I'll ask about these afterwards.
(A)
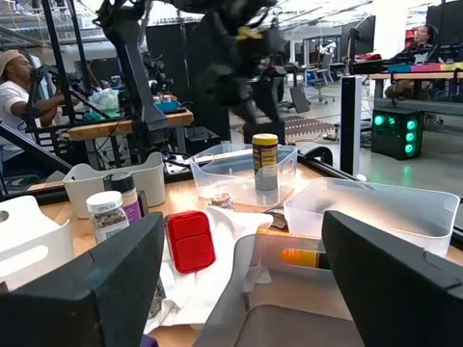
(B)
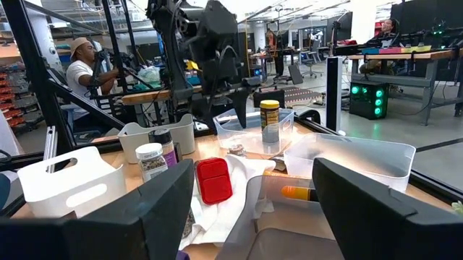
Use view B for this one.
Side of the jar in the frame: left.
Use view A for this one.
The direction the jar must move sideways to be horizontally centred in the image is right.
